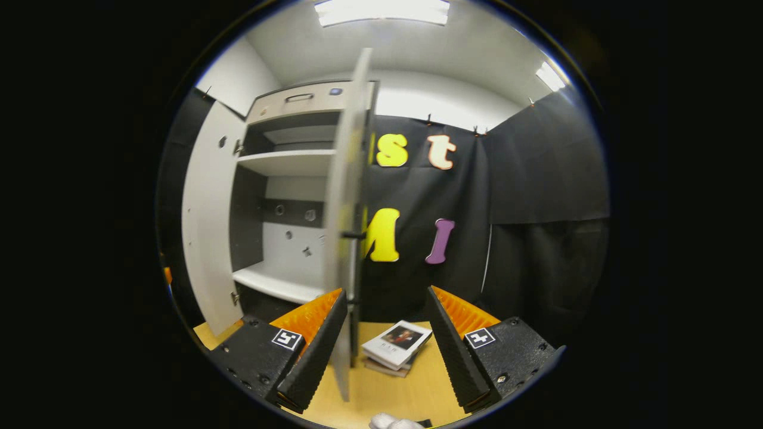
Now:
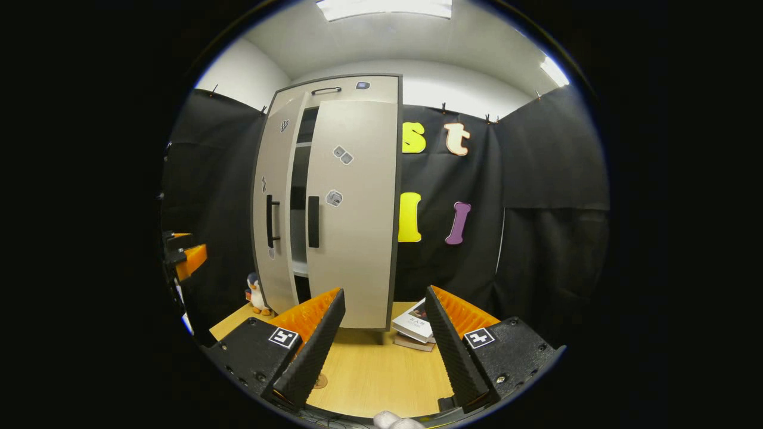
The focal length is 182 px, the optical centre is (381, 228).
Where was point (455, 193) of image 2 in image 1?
[437, 209]
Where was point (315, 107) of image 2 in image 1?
[287, 115]
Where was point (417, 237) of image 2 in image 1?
[394, 256]
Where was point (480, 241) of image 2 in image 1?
[464, 260]
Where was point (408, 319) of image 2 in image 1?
[379, 344]
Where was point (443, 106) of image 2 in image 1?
[429, 117]
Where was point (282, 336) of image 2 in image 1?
on the gripper
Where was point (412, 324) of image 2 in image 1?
[383, 350]
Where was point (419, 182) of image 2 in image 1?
[398, 198]
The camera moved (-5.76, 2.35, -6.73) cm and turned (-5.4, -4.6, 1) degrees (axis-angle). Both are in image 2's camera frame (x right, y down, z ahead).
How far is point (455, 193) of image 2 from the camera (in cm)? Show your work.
Match in image 1: (437, 209)
Lens distortion: too large to triangulate
Depth by eye ≈ 101.6 cm
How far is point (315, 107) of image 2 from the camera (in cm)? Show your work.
Match in image 1: (287, 115)
Lens distortion: too large to triangulate
Depth by eye ≈ 44.8 cm
